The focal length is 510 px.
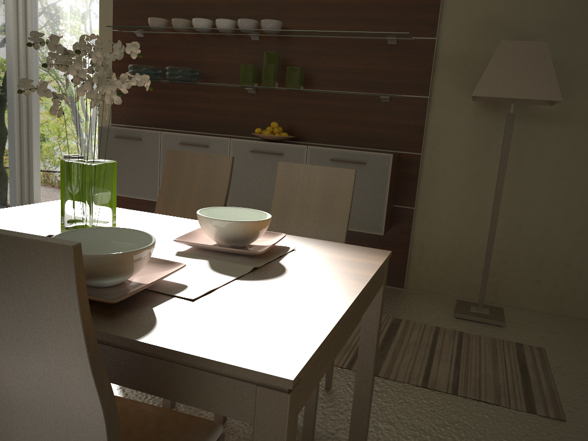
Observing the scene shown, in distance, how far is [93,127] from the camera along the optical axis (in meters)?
4.87

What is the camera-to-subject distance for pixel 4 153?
16.4 ft

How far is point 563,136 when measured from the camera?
3.44m

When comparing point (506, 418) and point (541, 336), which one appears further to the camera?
point (541, 336)

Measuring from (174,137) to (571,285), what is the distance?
3.12 meters

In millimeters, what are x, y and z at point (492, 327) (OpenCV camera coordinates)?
(1290, 691, 3301)

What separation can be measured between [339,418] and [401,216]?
6.65 feet

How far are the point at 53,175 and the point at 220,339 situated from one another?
189 inches

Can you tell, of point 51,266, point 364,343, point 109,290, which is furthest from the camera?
point 364,343

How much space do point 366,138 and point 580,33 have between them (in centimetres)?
154

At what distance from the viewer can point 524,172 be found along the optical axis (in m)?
3.55

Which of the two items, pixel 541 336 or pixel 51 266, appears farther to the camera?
pixel 541 336

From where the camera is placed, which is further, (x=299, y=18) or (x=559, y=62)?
(x=299, y=18)

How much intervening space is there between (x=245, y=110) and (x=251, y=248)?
2.77 metres

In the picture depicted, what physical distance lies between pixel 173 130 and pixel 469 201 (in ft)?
8.22

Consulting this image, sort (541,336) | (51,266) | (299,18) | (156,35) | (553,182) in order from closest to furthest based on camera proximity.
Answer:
(51,266) → (541,336) → (553,182) → (299,18) → (156,35)

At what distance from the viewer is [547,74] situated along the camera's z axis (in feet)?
9.75

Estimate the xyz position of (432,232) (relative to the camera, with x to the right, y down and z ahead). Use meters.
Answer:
(1.04, 0.09, 3.83)

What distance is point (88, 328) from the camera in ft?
2.35

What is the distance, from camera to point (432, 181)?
377 centimetres

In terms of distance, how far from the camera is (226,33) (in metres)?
4.01

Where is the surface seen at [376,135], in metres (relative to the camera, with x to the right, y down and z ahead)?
(0.62, -0.64, 3.82)

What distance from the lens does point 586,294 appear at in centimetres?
354
